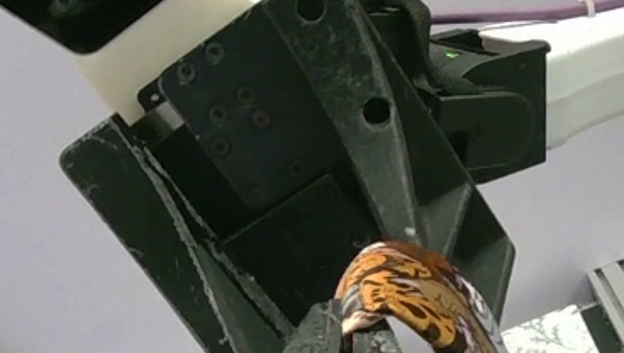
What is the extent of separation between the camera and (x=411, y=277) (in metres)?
0.145

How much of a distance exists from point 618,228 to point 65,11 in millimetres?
808

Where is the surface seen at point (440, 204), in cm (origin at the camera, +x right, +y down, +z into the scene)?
(3.7, 0.8, 20.5)

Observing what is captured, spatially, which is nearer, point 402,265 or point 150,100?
point 402,265

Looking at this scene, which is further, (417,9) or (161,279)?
(417,9)

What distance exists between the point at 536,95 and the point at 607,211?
0.591 m

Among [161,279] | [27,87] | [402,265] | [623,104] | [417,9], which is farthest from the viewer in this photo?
[27,87]

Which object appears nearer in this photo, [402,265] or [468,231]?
[402,265]

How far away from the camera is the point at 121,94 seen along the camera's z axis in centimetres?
21.8

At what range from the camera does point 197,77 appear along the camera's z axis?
21.2 cm

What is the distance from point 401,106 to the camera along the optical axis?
202 millimetres

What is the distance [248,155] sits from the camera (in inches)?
8.40

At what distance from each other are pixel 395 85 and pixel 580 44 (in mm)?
187

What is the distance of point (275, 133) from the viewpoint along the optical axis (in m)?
0.211

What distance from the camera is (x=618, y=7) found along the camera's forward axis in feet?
1.301

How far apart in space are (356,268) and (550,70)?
224mm

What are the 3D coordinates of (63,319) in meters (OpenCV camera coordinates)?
(-0.305, 0.178, 0.908)

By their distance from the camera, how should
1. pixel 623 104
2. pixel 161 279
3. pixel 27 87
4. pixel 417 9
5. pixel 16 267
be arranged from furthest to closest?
pixel 16 267 → pixel 27 87 → pixel 623 104 → pixel 417 9 → pixel 161 279

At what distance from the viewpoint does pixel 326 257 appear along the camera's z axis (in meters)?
0.216

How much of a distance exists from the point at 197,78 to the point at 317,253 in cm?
6.1

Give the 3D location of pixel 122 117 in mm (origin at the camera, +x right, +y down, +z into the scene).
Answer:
(-55, -17, 219)

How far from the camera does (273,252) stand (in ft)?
0.708

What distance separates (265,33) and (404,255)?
0.276 ft
